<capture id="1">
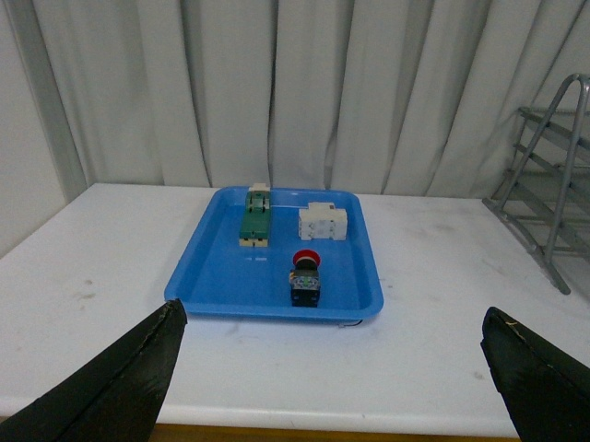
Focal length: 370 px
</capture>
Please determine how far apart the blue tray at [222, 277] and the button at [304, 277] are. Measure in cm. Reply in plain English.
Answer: roughly 12.1 cm
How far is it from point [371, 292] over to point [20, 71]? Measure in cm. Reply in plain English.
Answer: Somewhere around 62.6 cm.
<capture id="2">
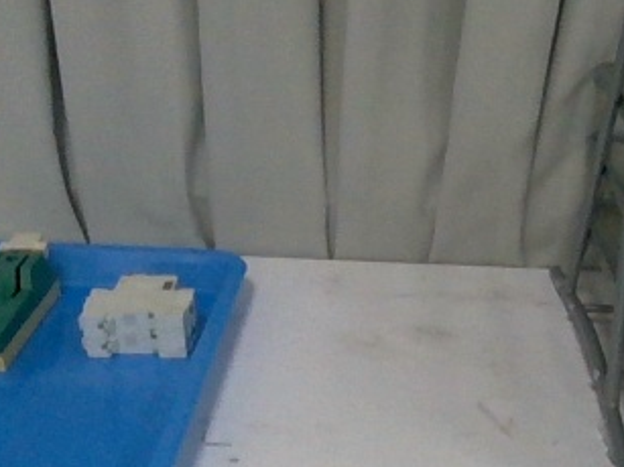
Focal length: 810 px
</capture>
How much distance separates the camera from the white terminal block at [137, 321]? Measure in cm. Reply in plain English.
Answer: Close to 59.7 cm.
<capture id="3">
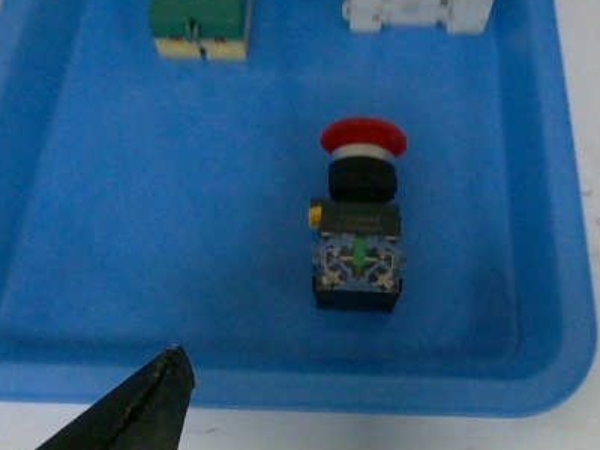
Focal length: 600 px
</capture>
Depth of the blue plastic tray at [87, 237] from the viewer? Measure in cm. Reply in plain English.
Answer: Depth: 27.6 cm.
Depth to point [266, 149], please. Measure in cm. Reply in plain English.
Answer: Close to 29.0 cm.
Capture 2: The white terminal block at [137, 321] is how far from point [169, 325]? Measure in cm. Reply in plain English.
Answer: Roughly 2.4 cm in a straight line.
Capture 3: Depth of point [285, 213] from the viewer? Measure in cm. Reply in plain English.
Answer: Its depth is about 27.5 cm.
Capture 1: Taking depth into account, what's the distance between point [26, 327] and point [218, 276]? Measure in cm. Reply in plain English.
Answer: 23.0 cm or so.
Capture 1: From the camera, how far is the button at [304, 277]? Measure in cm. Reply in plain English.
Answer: Somewhere near 46.6 cm.
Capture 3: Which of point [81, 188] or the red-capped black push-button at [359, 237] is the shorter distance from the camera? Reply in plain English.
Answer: It's the red-capped black push-button at [359, 237].
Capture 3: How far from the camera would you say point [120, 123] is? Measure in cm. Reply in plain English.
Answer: Around 29.9 cm.
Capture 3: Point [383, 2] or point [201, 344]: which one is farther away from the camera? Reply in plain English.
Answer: Point [383, 2], I'd say.
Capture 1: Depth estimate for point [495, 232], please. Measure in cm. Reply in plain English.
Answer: The depth is 63.6 cm.
